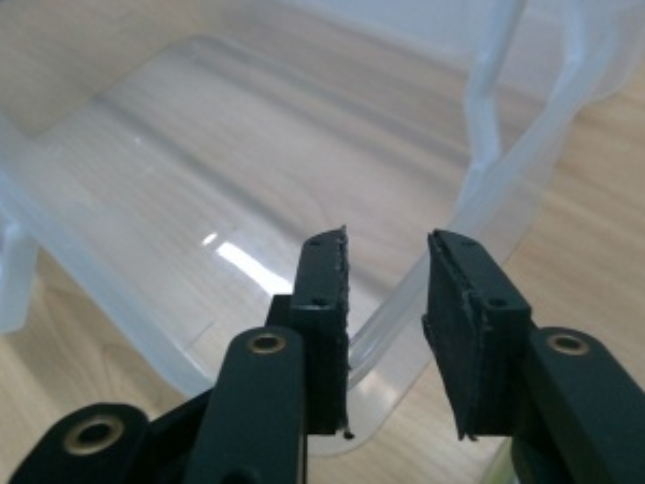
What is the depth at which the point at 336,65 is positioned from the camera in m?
0.327

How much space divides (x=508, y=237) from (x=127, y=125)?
25.9 cm

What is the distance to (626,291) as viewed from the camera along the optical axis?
202 millimetres

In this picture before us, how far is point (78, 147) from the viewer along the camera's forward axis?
0.322m

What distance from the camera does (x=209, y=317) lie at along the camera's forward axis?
232 mm

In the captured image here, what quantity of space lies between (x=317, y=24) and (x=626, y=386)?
357 millimetres

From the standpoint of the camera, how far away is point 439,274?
9.3 centimetres

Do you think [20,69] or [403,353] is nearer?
[403,353]

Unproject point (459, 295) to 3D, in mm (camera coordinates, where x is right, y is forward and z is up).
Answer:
(24, 82, -10)

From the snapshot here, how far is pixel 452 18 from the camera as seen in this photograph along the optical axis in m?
0.323

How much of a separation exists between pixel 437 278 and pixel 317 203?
171 millimetres

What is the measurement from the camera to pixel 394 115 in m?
0.290

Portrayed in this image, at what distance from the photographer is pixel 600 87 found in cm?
27.1

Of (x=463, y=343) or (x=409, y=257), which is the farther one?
(x=409, y=257)

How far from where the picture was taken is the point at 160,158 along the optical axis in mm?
303

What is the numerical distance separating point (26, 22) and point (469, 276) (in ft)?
1.659

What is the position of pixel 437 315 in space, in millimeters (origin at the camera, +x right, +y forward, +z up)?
(24, 95, -15)

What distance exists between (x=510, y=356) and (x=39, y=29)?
0.497 metres

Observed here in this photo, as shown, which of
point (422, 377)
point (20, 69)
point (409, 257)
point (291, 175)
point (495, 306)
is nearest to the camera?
point (495, 306)

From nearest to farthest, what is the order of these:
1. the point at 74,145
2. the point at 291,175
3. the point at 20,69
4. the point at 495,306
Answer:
1. the point at 495,306
2. the point at 291,175
3. the point at 74,145
4. the point at 20,69

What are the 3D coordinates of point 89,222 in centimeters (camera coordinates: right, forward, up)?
(-13.7, 28.1, 1.1)

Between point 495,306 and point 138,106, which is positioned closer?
point 495,306

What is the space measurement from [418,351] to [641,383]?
0.090m
